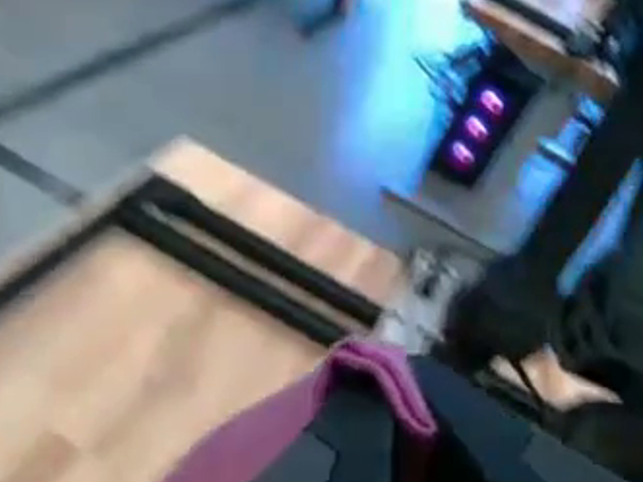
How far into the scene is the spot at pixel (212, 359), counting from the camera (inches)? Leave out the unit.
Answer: 22.4
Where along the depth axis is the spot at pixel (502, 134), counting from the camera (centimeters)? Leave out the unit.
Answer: 222.0
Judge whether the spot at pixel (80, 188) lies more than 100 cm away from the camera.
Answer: yes
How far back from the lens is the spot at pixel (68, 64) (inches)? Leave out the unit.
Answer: 90.1
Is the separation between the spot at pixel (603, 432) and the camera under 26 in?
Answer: yes
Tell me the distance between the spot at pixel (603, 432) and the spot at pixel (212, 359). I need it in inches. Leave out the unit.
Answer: 14.6
